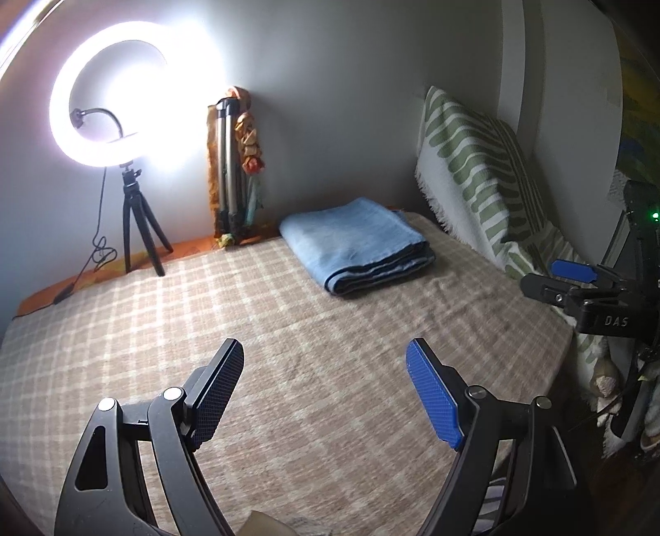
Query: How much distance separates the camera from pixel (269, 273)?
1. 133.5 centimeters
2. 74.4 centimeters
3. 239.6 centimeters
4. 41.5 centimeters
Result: 4
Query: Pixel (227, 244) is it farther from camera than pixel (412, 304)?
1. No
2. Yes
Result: 2
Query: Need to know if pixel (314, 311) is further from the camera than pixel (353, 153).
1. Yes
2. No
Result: 2
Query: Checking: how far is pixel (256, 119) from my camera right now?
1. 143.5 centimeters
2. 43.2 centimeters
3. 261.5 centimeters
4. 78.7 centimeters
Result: 2
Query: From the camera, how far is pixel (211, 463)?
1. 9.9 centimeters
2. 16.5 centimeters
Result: 2
